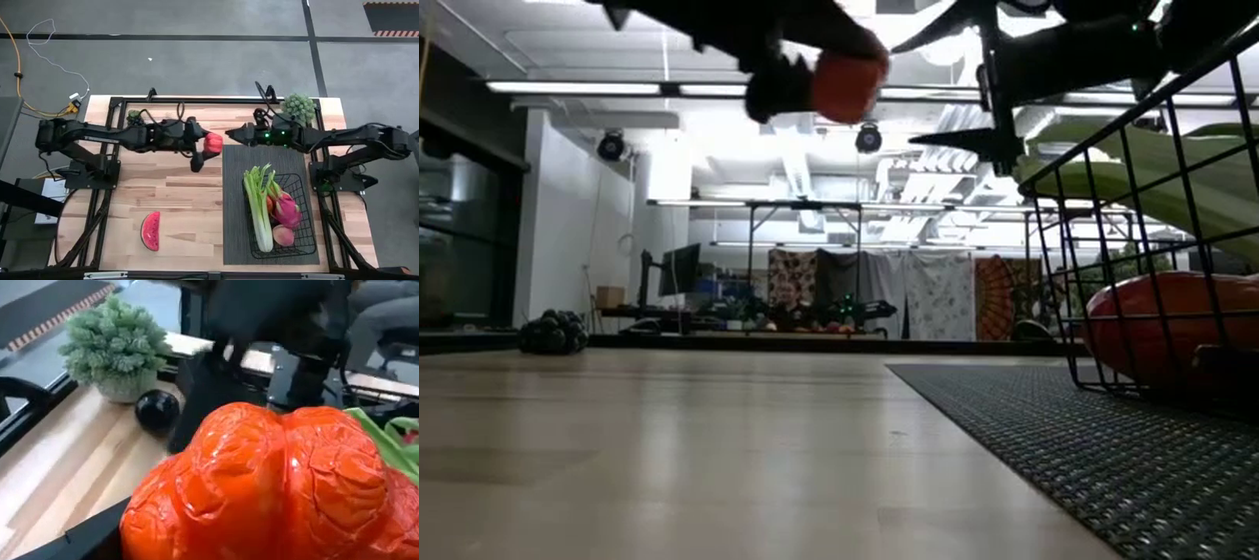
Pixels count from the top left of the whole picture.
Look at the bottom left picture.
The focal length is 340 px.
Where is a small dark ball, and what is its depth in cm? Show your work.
Position in the image: (158, 411)
Edge pixels: (145, 429), (167, 392)
Size in the image = sqrt((167 - 145)**2 + (429 - 392)**2) = 43 px
Actual size ~ 5.8 cm
Distance = focal length * actual size / size in the image = 340 * 5.8 / 43 = 45.9 cm
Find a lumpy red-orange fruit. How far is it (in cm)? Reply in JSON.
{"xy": [285, 511], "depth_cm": 6.9}
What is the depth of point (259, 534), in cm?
6.8
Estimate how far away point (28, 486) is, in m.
0.393
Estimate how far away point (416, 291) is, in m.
1.340
